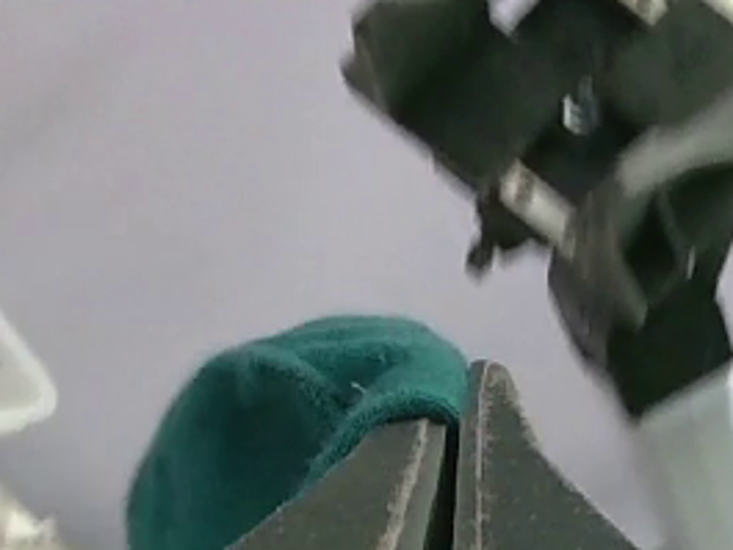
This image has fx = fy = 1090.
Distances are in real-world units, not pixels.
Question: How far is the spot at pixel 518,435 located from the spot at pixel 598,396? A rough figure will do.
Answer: They're about 0.72m apart.

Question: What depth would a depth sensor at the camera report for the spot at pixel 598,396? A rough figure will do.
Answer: Close to 0.81m.

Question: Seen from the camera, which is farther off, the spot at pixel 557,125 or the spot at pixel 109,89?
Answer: It's the spot at pixel 109,89.

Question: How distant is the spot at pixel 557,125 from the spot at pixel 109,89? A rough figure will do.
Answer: The distance is about 0.51m.

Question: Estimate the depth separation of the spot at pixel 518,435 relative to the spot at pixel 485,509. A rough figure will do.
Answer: Roughly 0.02m.

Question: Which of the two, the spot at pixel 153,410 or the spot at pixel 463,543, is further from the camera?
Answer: The spot at pixel 153,410, it's more distant.

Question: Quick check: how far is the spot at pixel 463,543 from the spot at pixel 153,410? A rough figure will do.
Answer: Roughly 0.77m.

